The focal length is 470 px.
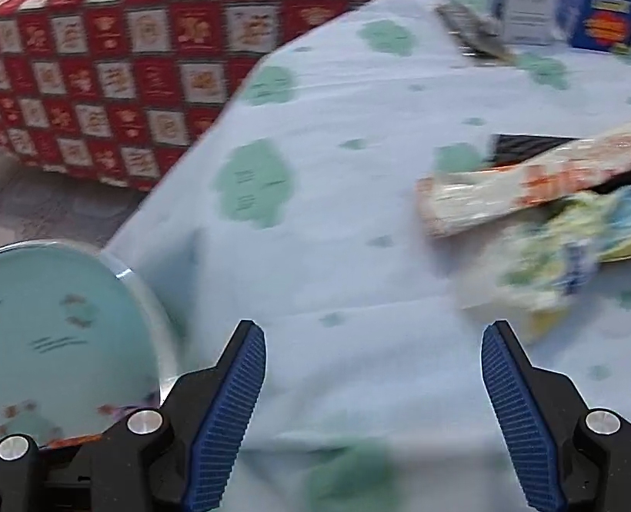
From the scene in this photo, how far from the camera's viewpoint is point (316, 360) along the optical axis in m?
0.177

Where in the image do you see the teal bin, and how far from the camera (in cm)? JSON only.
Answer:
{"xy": [11, 324], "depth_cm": 28.0}

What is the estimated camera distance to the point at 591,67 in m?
0.335

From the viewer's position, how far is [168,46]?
69.9 centimetres

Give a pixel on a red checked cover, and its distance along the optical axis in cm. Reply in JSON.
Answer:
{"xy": [188, 16], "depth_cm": 64.6}

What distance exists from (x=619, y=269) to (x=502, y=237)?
0.258ft

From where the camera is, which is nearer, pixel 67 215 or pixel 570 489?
pixel 570 489

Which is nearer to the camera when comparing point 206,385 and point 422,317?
point 206,385

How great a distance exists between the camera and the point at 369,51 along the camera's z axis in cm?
35.1

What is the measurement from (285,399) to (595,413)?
0.118 m

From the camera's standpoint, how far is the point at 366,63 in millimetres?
337

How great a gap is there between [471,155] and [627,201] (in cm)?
10.3

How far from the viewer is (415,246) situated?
0.217 meters

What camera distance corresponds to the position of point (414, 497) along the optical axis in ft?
0.459

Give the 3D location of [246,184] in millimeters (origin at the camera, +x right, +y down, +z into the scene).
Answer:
(-37, -38, 253)

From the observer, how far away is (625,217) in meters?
0.182

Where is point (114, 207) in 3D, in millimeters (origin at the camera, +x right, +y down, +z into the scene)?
(-533, -116, 1170)

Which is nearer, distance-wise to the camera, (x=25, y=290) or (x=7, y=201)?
(x=25, y=290)

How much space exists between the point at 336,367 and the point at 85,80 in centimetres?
86.1
